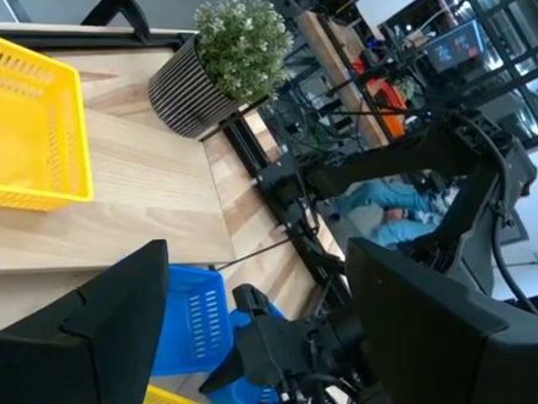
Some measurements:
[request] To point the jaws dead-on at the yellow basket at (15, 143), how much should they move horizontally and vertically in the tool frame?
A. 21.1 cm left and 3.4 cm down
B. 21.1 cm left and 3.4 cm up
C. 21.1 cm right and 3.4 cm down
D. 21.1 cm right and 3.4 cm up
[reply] A.
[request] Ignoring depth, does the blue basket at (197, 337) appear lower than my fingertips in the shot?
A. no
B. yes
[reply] B.
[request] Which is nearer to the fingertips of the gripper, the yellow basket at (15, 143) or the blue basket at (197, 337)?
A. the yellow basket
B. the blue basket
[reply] A.
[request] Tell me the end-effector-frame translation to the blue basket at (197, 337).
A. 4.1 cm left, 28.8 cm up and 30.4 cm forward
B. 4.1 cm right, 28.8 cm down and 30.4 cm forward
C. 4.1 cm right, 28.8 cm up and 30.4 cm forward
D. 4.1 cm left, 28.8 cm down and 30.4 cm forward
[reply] D.
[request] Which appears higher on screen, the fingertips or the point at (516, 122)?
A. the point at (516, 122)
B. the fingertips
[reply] A.
